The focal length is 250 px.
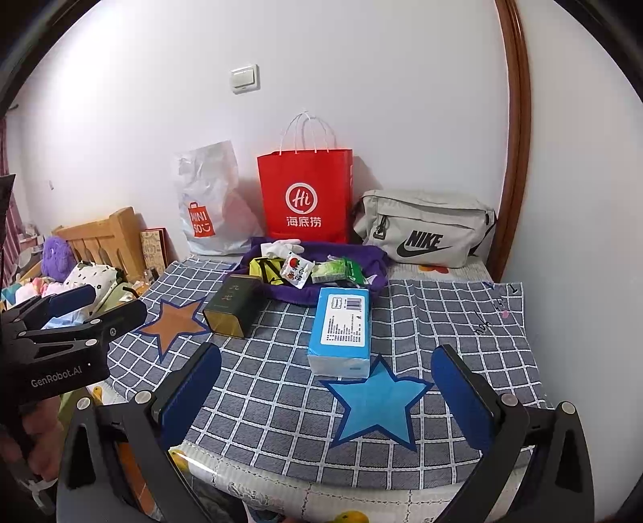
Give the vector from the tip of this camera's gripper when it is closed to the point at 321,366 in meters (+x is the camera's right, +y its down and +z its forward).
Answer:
(-0.009, 0.100, 0.218)

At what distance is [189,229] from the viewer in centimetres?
64.6

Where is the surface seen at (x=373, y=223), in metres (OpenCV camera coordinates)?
(0.122, -0.132, 0.629)

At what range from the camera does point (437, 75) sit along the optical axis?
1.530 feet

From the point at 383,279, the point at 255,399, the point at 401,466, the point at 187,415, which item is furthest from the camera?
the point at 383,279

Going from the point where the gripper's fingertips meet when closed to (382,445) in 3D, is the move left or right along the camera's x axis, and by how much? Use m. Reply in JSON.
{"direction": "right", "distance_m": 0.071}

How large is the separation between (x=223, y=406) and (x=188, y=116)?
0.860m

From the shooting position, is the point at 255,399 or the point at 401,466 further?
the point at 255,399

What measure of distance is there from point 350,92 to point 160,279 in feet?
2.427

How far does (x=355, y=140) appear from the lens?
61.9 centimetres

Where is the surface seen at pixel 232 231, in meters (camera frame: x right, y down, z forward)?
(-0.257, -0.115, 0.632)

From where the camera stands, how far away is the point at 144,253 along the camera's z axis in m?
0.915

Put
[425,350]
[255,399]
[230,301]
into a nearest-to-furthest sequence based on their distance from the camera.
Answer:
[255,399]
[425,350]
[230,301]

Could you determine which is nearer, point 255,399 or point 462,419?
point 462,419

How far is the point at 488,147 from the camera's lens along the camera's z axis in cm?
54.5

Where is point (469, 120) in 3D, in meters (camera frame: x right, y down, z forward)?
(0.408, -0.436, 0.516)

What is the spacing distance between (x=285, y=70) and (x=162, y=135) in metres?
0.518

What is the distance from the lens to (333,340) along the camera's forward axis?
0.352 metres

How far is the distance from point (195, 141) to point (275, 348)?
735 millimetres

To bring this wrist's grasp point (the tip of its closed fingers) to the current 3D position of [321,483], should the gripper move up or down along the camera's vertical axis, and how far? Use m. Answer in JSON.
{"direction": "down", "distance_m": 0.216}

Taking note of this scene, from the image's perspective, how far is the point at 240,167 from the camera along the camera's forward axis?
2.325ft

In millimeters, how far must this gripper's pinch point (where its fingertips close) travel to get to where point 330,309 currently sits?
278

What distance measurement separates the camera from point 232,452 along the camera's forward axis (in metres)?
0.247

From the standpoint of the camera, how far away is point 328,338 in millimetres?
356

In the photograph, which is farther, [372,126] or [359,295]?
[372,126]

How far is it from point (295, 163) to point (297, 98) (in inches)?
8.86

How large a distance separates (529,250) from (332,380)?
62.3 centimetres
